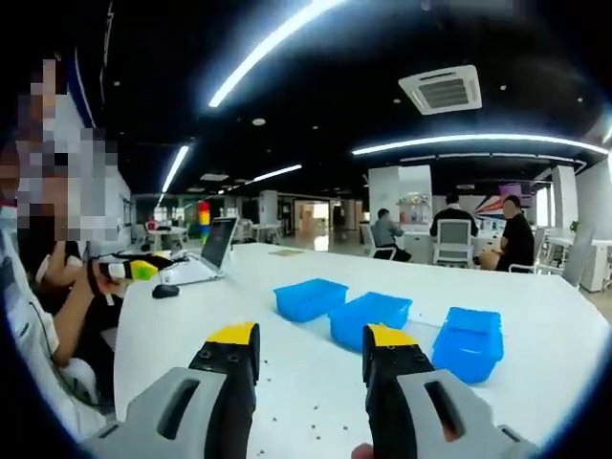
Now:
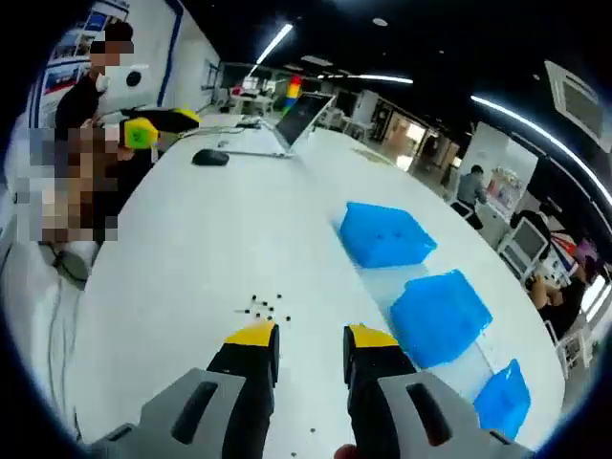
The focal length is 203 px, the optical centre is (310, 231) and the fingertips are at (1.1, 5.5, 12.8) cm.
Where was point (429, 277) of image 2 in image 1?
[345, 305]
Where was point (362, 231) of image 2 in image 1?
[291, 303]
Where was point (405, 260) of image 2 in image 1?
[330, 306]
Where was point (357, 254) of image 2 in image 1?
[294, 318]
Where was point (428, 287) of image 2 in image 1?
[347, 310]
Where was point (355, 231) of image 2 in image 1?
[286, 305]
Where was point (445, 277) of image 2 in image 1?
[359, 300]
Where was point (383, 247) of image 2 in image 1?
[306, 302]
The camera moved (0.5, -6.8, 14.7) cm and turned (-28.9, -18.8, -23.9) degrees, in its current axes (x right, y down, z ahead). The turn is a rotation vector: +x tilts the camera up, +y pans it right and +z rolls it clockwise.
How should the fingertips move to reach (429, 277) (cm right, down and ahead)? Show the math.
Same point in image 1: (345, 305)
Lens distortion: significant, but it mostly cancels in the depth
Without the rotation = (345, 305) rotated by (28.9, 18.8, 23.9) degrees = (401, 226)
Parallax in y = 226 - 277 = -51 px
Pixels from centre = 226 - 231 = -5 px
Depth = (focal length · move down - pixels from centre · move ahead) / parallax = (203 · (-6.8) - (-5) · 14.7) / (-51) = (-1380.4 - (-73.5)) / (-51) = -1306.9 / (-51) = 25.6 cm
Right of the camera ≈ 17.6 cm
Down from the camera ≈ 6.9 cm
Offset = (right, down, depth) - fingertips = (17.6, 6.9, 25.6) - (1.1, 5.5, 12.8) = (16.5, 1.4, 12.8) cm
Would closing now pinch that exact spot? no
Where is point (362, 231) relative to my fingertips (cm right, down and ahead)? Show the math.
Same point in image 1: (291, 303)
Lens distortion: too large to triangulate
Depth ≈ 31.4 cm
Right of the camera ≈ 8.3 cm
Down from the camera ≈ 0.1 cm
Offset = (right, down, depth) - fingertips = (8.3, 0.1, 31.4) - (1.1, 5.5, 12.8) = (7.2, -5.4, 18.6) cm
Would closing now pinch that exact spot? no
